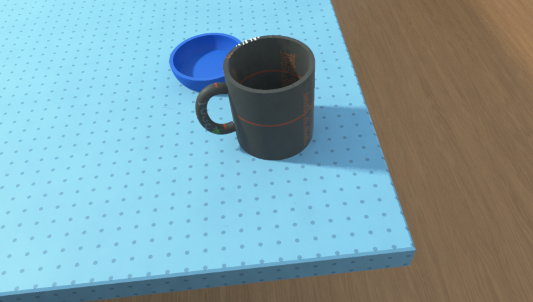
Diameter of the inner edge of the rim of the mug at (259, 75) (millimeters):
67 mm
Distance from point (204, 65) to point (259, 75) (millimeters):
104 mm
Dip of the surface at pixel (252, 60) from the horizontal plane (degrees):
90 deg
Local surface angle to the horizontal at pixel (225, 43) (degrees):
77 deg
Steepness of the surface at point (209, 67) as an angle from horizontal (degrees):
0 deg
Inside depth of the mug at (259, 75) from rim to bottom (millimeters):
75 mm
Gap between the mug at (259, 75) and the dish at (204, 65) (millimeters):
40 mm
